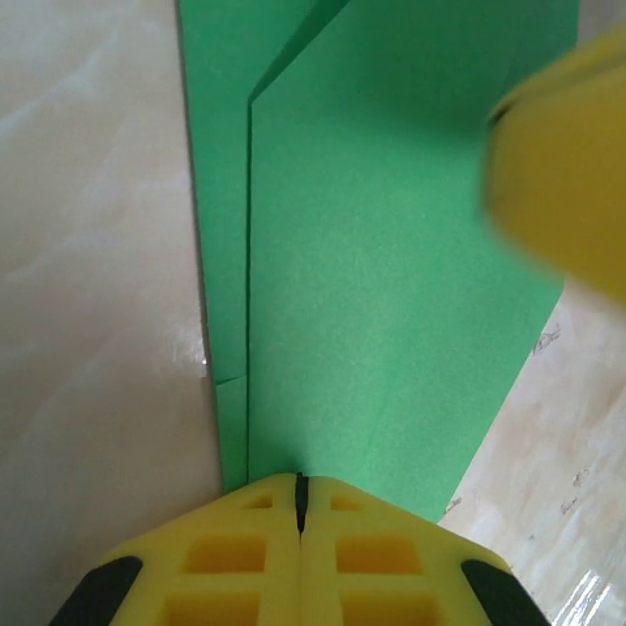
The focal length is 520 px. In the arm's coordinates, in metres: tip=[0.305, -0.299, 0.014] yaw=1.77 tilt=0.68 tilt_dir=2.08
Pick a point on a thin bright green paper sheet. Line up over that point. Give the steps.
Thin bright green paper sheet: at (381, 309)
Spot straight below the gripper: (292, 498)
Error right in the image ≈ 0.019 m
Error up in the image ≈ 0.034 m
Image right, in the arm's axes = (cos(yaw), sin(yaw)) = (cos(1.77), sin(1.77)) = (-0.198, 0.980)
Image up, in the arm's axes = (-sin(yaw), cos(yaw)) = (-0.980, -0.198)
Move = error right × image right + error up × image up = 0.019 × (-0.198, 0.980) + 0.034 × (-0.980, -0.198) = (-0.037, 0.012) m
New position = tip + move = (0.305, -0.299) + (-0.037, 0.012) = (0.268, -0.287) m
Length of the move = √((-0.037)² + 0.012²) = 0.039 m
Lined up before moving (within 0.02 m)? 0.039 ≥ 0.02, so no
